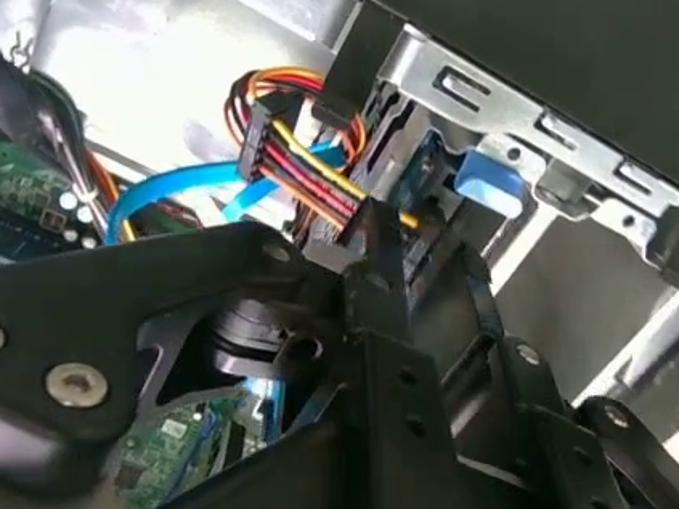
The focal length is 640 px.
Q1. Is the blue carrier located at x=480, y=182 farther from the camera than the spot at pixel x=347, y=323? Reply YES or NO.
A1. YES

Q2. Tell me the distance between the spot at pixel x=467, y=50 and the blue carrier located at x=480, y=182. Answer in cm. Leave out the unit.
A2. 3.4

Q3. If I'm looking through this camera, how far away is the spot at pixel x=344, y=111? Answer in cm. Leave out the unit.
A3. 13.6

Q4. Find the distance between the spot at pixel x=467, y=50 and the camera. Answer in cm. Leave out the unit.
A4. 12.6

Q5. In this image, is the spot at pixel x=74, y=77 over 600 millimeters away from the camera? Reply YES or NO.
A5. NO

